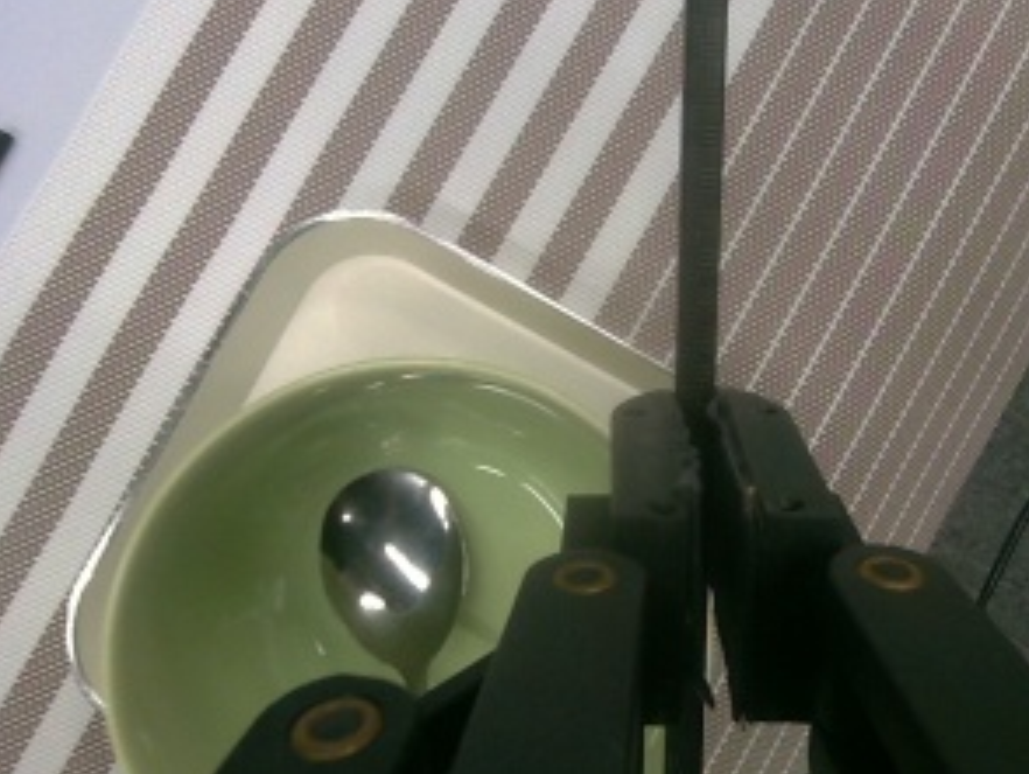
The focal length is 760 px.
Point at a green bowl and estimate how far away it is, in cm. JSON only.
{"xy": [222, 635], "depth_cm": 17.5}
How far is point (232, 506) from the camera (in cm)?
16.7
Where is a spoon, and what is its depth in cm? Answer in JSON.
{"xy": [390, 537], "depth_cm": 19.4}
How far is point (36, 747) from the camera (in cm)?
21.0
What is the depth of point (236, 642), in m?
0.180
